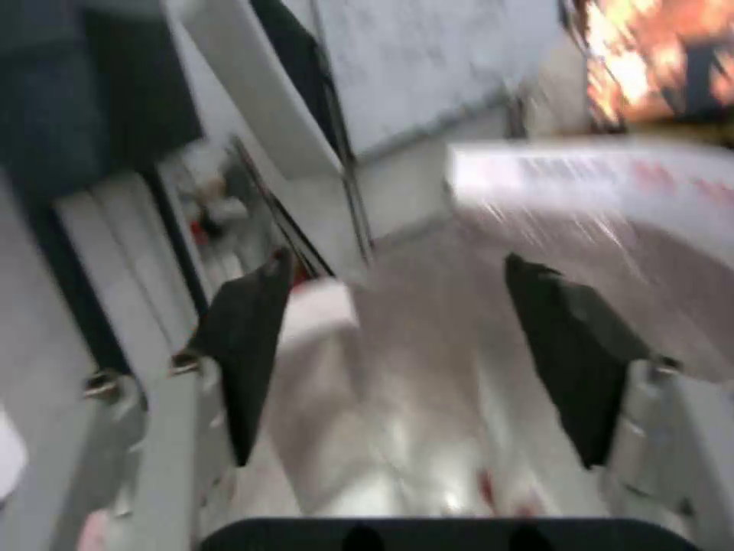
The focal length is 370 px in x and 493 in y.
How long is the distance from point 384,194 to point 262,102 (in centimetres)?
146.9

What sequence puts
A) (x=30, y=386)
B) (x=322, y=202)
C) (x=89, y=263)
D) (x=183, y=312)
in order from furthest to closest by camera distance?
(x=322, y=202) > (x=183, y=312) > (x=89, y=263) > (x=30, y=386)

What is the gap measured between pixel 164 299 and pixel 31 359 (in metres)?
0.52

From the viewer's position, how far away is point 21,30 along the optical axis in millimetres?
589

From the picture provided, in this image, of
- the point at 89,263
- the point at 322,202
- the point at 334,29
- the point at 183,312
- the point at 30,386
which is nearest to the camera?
the point at 30,386

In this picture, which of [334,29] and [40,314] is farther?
[334,29]

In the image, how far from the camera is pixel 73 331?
79.2cm

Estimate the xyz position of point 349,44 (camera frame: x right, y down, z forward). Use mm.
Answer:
(-128, -1103, 2366)

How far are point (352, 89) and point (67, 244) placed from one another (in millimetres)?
2016

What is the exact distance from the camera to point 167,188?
1185 millimetres

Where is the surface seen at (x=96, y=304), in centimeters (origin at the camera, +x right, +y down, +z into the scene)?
(-54.1, 4.5, 73.2)

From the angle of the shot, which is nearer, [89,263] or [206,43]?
[89,263]

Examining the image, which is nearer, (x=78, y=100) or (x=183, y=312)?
(x=78, y=100)

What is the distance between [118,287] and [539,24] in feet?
9.17

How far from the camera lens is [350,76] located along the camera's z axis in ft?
7.95

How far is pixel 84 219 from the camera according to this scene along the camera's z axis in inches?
35.09

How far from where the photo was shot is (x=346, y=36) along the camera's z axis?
7.719 feet

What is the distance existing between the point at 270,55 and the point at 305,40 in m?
0.23

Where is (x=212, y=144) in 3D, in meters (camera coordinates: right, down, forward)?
(-1.027, -0.644, 2.439)

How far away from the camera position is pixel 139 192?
118.0cm

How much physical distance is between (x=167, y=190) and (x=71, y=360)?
1.744 feet

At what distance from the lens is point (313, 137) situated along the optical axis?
1.51 meters

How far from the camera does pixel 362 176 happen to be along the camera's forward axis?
279.8 centimetres
